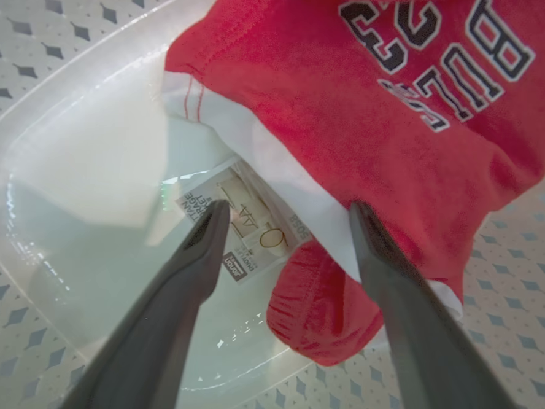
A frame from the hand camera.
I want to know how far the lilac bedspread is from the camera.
No lilac bedspread visible.

